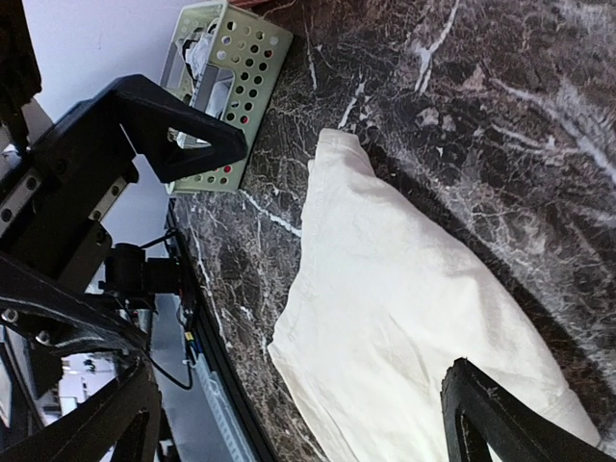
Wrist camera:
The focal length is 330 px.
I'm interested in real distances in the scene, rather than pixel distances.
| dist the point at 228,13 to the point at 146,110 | 17.8 centimeters. |
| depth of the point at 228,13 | 25.0 centimeters. |
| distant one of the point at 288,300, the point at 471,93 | The point at 288,300. |
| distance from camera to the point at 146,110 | 13.9 centimeters. |
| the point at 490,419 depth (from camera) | 6.3 centimeters. |
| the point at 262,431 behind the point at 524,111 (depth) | 18.9 centimeters. |
